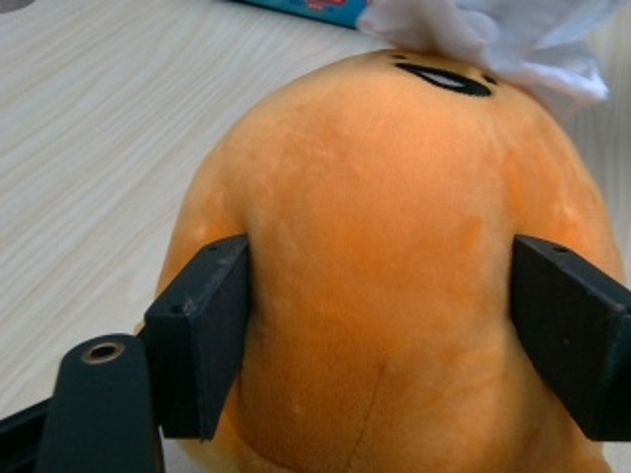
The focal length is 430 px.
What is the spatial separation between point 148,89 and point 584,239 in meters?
0.257

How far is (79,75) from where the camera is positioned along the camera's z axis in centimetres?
28.1

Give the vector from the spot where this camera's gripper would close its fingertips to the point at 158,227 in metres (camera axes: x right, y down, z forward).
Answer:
(-0.088, -0.012, 0.088)

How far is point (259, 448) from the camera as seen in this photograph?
0.088 metres

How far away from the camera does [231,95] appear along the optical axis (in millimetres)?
265

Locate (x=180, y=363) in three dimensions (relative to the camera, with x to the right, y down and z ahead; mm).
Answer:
(-20, 19, 66)

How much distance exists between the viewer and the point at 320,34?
0.312 m

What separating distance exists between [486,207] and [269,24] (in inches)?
11.36

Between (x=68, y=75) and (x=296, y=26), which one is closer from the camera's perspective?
(x=68, y=75)

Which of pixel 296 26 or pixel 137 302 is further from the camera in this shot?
pixel 296 26

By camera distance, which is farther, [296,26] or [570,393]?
[296,26]

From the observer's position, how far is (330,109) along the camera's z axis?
9.1 cm

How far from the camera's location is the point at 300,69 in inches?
11.10

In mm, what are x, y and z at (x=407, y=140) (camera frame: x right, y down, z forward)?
(19, -20, 87)

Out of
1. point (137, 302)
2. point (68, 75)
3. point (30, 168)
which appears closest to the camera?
point (137, 302)

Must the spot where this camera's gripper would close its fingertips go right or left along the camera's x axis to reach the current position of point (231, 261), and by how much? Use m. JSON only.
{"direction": "left", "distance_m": 0.033}

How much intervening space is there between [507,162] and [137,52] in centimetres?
28.5

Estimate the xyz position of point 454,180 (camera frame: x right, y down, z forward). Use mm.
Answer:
(29, -12, 86)

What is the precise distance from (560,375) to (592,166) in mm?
191

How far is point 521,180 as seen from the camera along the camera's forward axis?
0.304 ft

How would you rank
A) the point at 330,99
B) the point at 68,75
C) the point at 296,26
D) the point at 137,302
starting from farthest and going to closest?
the point at 296,26 → the point at 68,75 → the point at 137,302 → the point at 330,99

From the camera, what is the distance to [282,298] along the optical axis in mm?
87

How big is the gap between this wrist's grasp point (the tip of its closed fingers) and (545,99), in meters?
0.066

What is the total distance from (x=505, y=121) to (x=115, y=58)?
0.924 feet

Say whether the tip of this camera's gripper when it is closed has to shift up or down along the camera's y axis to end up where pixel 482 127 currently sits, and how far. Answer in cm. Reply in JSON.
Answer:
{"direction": "up", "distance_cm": 3.2}

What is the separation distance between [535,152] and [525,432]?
0.061 m

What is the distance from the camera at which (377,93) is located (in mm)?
92
